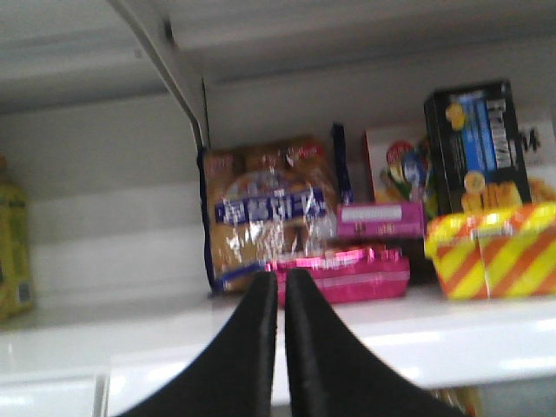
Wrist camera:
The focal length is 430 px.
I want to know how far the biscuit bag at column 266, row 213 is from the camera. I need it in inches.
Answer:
Roughly 20.9 inches.
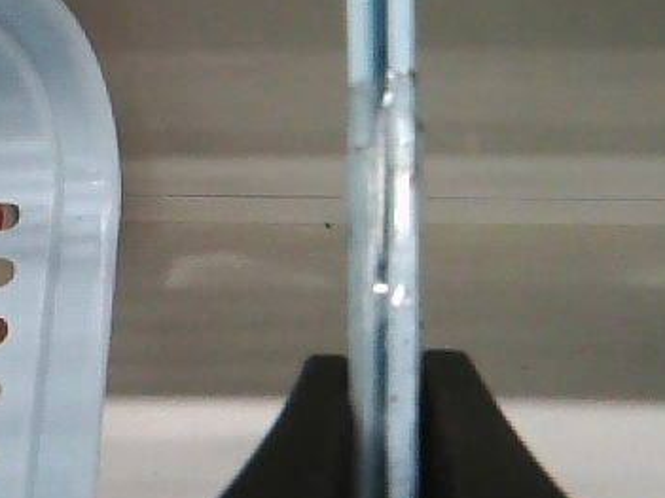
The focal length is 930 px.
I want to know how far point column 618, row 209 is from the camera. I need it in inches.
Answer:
Roughly 20.1 inches.
